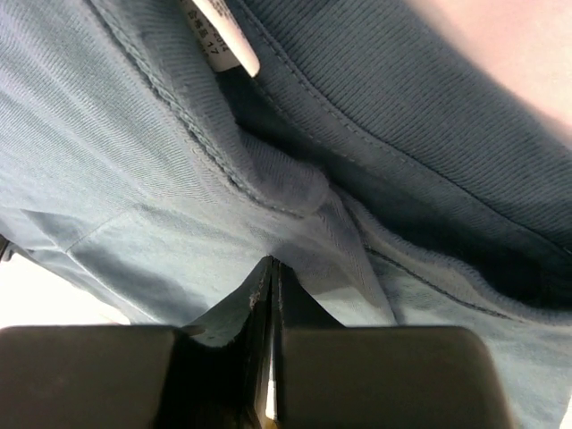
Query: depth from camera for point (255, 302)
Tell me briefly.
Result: It's 95 millimeters away.
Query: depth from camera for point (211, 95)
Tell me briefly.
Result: It's 67 millimeters away.
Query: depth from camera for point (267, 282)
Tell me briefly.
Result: It's 115 millimeters away.
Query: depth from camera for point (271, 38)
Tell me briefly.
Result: It's 67 millimeters away.
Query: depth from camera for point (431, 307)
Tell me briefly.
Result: It's 117 millimeters away.
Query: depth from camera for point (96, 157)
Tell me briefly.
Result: It's 131 millimeters away.
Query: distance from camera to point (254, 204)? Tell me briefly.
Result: Close to 82 millimeters.
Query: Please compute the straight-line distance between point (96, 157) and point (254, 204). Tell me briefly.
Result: Looks like 82 millimeters.
